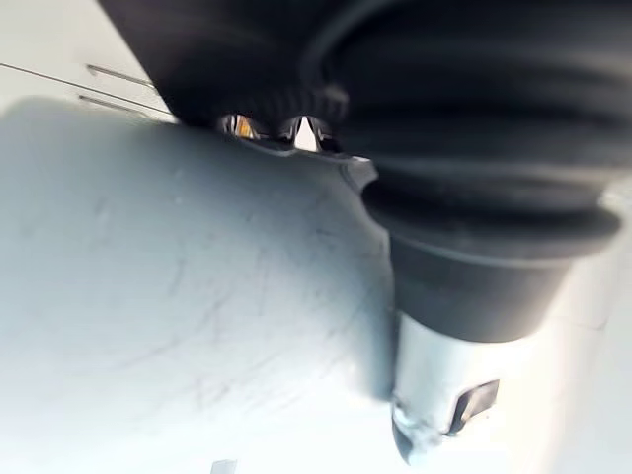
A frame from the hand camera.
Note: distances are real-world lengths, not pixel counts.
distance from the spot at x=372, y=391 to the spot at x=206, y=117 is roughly 0.083 meters
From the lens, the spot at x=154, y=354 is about 0.061 meters away.
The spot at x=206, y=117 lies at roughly 0.075 meters from the camera.
